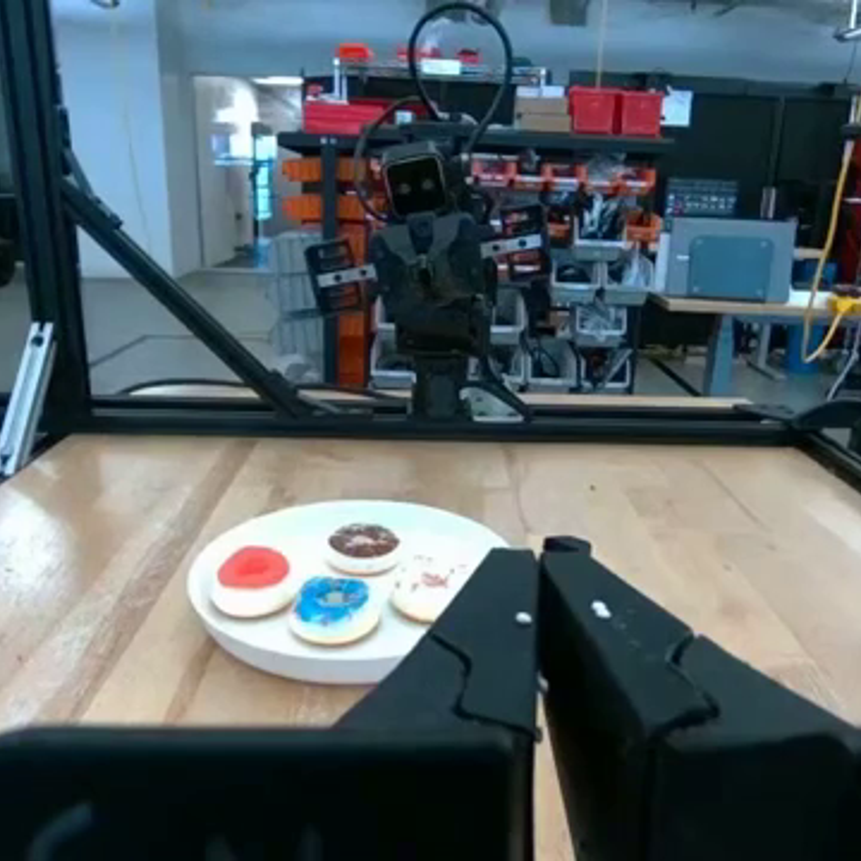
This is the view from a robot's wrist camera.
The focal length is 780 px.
(1) How far must the fingertips go to be at the white plate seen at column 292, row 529?
Solution: Roughly 42.8 cm.
(2) How far sideways must you move the gripper to be aligned with the big blue donut?
Solution: 8.1 cm left.
(3) How far should the fingers shift up or down, in the wrist frame, to be in line with the big blue donut?
Solution: 18.2 cm down.
